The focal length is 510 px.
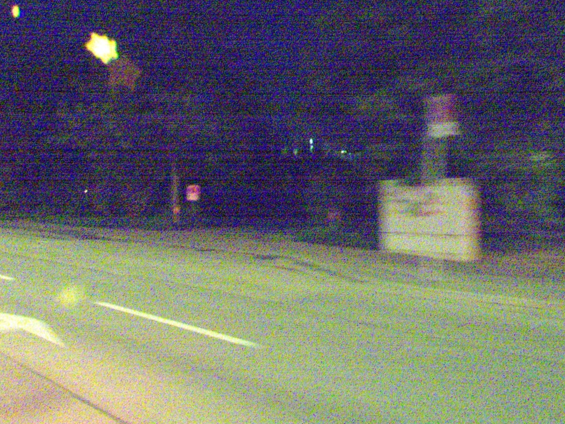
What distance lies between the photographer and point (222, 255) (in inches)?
508

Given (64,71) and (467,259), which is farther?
(64,71)

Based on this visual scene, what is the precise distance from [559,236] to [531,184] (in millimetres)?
2431

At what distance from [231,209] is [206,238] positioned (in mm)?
11882

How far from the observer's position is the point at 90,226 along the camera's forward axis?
22.3 metres

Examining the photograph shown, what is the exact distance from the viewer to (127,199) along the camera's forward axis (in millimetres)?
22129

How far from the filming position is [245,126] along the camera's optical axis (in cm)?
2107

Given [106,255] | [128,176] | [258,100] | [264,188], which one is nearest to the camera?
[106,255]

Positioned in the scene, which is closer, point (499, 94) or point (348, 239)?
point (499, 94)

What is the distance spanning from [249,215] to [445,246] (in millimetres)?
17600

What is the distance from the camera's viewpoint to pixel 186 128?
60.7 feet

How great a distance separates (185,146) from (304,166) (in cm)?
1177

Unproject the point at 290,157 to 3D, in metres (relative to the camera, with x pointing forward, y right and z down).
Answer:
(33.12, 0.53, -3.48)

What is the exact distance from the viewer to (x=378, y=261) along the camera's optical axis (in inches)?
417

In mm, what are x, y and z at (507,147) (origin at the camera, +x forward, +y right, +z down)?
(9938, 4561, -1268)

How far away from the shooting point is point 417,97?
11055 millimetres

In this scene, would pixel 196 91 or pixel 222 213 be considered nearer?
pixel 196 91

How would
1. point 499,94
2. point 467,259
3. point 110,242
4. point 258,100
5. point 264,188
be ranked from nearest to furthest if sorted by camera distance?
point 499,94, point 467,259, point 110,242, point 258,100, point 264,188

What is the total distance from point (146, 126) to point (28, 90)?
14.4 metres

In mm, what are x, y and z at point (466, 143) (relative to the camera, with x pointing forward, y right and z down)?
(10341, 3855, -1387)

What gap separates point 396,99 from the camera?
394 inches

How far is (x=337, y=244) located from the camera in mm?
13268

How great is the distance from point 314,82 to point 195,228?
27.1 feet
